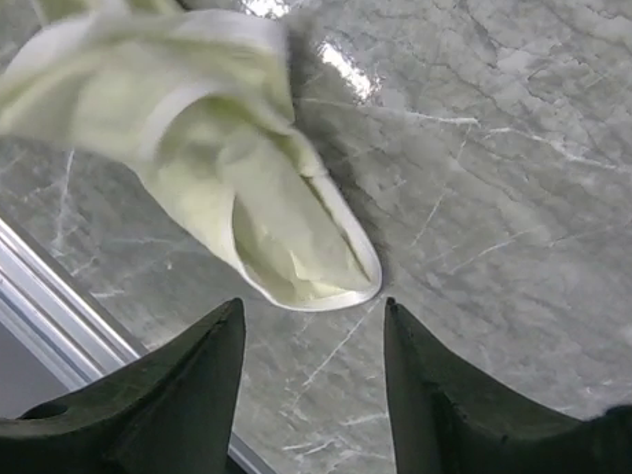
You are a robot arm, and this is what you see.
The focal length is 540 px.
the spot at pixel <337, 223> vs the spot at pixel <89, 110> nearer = The spot at pixel <89, 110>.
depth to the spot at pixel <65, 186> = 0.36 meters.
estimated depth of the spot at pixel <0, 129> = 0.22 meters.
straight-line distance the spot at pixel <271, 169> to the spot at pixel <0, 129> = 0.11 meters.
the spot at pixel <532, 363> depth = 0.26 meters.
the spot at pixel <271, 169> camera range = 0.24 meters.
